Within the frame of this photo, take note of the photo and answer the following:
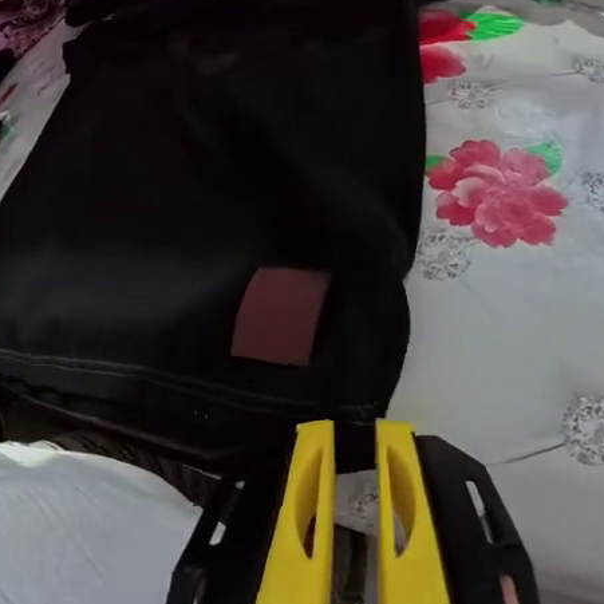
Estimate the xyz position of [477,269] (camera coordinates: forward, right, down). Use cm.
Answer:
(21.0, 10.0, -2.4)

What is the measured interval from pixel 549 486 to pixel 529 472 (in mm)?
14

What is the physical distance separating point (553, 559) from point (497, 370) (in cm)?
11.0

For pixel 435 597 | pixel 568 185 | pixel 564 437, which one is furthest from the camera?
pixel 568 185

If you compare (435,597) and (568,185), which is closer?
(435,597)

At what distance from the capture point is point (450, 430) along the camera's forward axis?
0.587 feet

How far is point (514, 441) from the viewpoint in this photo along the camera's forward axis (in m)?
0.166

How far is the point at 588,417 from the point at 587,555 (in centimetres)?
7.7

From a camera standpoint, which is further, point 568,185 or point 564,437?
point 568,185

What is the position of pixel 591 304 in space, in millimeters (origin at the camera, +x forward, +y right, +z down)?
(182, 164, -11)

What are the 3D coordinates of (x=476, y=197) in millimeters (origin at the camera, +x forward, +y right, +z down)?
(230, 107, -73)

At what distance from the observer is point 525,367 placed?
0.588 ft

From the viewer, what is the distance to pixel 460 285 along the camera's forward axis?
20.9 centimetres

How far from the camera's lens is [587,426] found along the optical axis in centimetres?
15.6

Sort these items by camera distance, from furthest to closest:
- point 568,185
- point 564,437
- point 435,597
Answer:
1. point 568,185
2. point 564,437
3. point 435,597

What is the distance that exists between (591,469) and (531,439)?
0.039 m

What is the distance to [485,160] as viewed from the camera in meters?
0.239

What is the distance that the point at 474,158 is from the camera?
9.52 inches

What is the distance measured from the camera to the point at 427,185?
0.243m

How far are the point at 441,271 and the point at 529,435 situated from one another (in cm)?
10.5

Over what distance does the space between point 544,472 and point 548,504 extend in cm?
1.8

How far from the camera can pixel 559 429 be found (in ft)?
0.527

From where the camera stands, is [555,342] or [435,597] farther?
[555,342]
